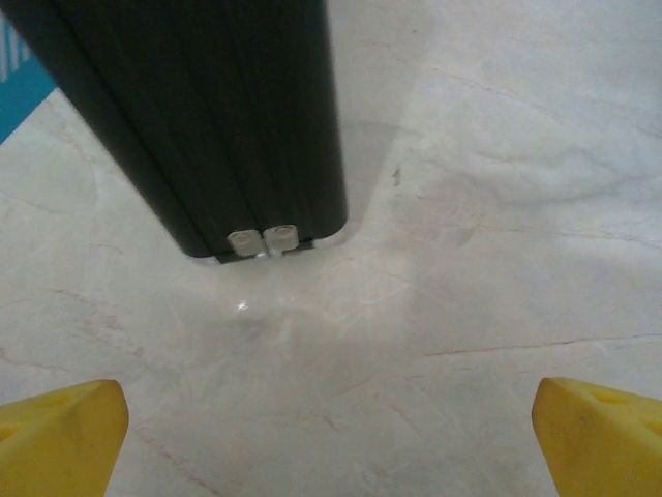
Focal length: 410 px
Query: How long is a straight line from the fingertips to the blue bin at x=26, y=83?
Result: It's 13.8 inches.
